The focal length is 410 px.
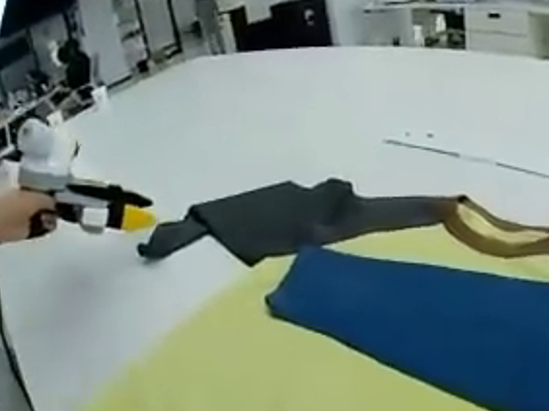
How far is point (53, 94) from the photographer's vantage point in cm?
458.1

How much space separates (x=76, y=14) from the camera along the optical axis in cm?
533.0

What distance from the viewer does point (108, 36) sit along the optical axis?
5.713 metres

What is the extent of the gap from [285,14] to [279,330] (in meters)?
2.765

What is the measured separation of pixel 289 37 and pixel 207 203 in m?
2.503

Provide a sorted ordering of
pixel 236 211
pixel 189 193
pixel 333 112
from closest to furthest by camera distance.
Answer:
pixel 236 211, pixel 189 193, pixel 333 112

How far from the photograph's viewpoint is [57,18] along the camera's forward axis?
16.879 ft

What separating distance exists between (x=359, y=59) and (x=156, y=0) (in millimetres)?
5907

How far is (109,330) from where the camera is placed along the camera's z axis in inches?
15.48

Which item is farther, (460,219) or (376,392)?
(460,219)

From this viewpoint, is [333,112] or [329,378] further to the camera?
[333,112]

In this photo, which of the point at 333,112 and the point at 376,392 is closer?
the point at 376,392

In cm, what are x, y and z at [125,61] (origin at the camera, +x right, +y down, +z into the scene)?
(-246.4, -225.9, 597.2)

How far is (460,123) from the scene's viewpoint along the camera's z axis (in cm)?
57.6

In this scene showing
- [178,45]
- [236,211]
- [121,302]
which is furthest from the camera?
[178,45]

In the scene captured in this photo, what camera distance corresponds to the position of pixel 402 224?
0.399 meters

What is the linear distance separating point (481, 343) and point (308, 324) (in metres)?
0.137

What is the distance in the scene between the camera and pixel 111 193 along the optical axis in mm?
462

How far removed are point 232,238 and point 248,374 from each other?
189mm

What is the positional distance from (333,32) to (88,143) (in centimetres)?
209.2

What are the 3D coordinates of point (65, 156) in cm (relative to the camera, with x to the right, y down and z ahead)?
(-23.6, -5.6, 41.3)

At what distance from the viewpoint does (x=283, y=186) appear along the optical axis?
0.533m

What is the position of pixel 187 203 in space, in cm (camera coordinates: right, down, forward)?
(-12.5, -0.4, 57.9)
